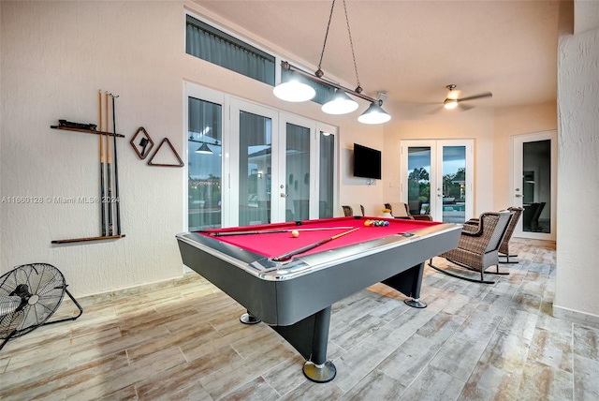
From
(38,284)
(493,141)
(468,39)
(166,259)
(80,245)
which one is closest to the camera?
(38,284)

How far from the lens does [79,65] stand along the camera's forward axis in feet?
7.36

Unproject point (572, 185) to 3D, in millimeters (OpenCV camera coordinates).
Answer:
(2154, -115, 2016)

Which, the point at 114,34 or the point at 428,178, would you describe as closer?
the point at 114,34

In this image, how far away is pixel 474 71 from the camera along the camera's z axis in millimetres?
4164

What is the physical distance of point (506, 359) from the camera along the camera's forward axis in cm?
155

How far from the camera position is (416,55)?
3756 mm

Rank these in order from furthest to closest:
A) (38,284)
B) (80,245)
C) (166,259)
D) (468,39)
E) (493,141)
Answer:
(493,141), (468,39), (166,259), (80,245), (38,284)

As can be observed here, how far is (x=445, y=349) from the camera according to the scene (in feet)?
5.38

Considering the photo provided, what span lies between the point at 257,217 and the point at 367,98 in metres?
2.16

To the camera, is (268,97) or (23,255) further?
(268,97)

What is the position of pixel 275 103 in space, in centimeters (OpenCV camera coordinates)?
(-35, -141, 372)

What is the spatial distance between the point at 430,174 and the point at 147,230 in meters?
5.65

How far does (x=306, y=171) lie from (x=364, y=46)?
2011mm

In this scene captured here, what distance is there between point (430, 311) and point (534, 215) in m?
5.12

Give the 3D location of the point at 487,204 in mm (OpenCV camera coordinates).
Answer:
(4201, 94, 5715)

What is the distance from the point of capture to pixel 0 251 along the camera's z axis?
6.52 feet

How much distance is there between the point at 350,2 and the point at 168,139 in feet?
8.02

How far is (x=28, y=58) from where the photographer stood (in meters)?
2.05

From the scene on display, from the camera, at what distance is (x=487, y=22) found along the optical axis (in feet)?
9.91

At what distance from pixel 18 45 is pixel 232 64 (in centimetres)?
195

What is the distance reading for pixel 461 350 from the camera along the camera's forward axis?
1.63 metres
